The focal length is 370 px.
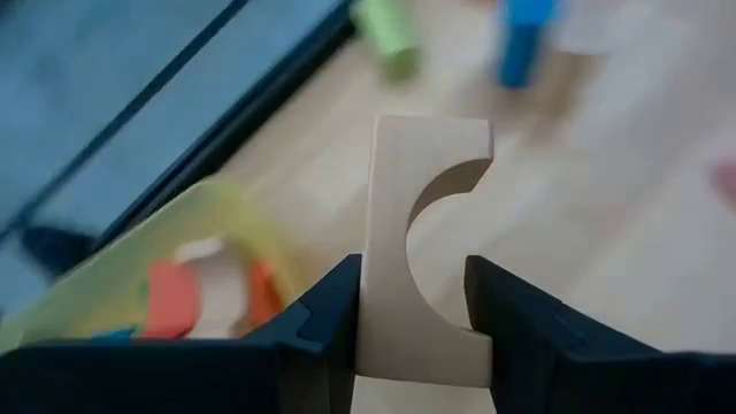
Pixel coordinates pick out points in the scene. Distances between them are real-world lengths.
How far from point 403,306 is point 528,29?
195 millimetres

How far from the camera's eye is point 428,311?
0.082 m

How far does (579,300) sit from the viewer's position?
216 millimetres

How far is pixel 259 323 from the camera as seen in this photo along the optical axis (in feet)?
0.680

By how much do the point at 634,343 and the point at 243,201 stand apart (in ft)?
0.867

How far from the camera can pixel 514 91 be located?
26.1cm

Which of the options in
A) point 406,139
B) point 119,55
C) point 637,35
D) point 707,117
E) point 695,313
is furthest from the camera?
point 119,55

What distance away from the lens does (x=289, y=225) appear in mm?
269

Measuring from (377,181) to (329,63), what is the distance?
242 mm

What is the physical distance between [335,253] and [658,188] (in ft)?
0.677

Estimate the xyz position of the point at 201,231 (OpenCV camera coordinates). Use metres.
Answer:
(-0.129, 0.016, 0.281)

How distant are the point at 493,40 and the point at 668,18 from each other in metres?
0.115

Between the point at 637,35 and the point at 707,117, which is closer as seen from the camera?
the point at 707,117

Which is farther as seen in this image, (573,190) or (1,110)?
(1,110)

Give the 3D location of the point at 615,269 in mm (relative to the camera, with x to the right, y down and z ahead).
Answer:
(143, 34, 217)

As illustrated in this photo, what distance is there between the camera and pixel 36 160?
4.823 ft

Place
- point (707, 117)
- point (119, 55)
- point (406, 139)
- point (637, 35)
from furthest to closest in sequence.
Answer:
point (119, 55)
point (637, 35)
point (707, 117)
point (406, 139)

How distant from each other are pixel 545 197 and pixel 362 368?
19.8 cm

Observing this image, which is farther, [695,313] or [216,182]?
[216,182]

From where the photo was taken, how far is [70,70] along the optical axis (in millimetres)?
1572

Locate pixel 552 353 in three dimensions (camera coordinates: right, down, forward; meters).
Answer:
(0.030, 0.023, 0.061)

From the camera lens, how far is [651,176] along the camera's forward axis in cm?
22.7

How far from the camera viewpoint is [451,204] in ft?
0.815
